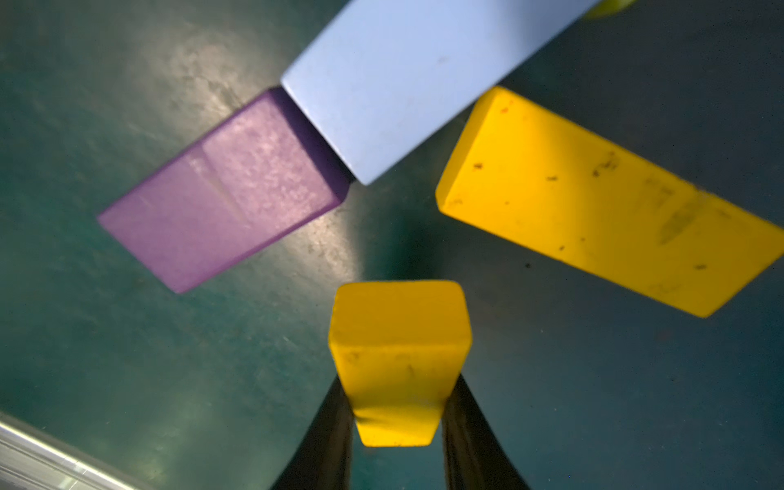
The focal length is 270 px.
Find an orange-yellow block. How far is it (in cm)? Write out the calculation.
Pixel: (401, 325)
Endpoints: (336, 365), (463, 362)
Size in the image = √((463 − 336)² + (365 − 362)²) = 127 px
Actual size ≈ 3.2 cm
Distance = focal length × actual size / size in the image = 270 × 3.2 / 127 = 6.8 cm
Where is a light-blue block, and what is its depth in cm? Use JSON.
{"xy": [401, 60], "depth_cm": 5.6}
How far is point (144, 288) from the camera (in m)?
0.10
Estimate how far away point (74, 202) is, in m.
0.09
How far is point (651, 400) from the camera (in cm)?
12.5
